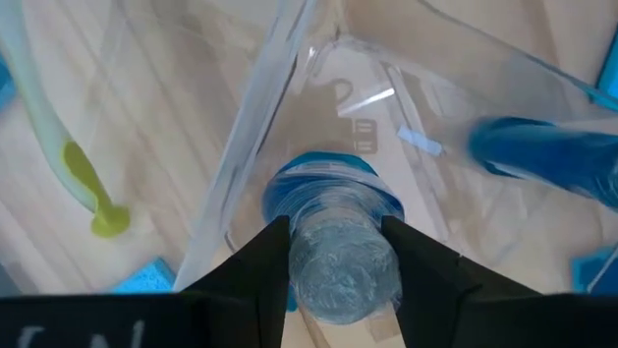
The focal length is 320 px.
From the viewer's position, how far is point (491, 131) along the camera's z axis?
24.5 centimetres

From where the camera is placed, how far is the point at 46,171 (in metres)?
0.28

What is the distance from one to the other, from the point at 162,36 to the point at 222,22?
50 millimetres

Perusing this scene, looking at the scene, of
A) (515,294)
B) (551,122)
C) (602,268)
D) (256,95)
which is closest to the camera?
(515,294)

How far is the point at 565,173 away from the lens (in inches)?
6.76

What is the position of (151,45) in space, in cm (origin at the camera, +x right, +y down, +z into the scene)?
(-12.7, -10.3, 25.6)

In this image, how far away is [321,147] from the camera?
272 mm

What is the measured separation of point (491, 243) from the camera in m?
0.29

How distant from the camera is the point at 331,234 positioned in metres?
0.09

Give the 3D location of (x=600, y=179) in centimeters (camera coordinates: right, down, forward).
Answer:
(14.3, 0.3, 15.5)

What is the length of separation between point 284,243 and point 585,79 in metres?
0.30

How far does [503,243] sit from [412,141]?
130mm

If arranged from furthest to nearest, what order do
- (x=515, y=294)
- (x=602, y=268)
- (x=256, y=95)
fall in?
(x=602, y=268), (x=256, y=95), (x=515, y=294)

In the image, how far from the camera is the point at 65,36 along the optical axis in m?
0.26

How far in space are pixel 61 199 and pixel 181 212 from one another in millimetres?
109

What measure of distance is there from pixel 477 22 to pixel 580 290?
262mm

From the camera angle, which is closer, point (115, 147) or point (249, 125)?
point (249, 125)

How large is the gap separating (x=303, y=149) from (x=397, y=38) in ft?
0.38

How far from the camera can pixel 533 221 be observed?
11.12 inches

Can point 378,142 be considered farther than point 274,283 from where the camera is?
Yes

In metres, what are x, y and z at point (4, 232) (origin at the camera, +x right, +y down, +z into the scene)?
(-0.282, 0.054, 0.292)

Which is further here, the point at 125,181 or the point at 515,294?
the point at 125,181

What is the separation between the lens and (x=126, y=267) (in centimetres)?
29.8
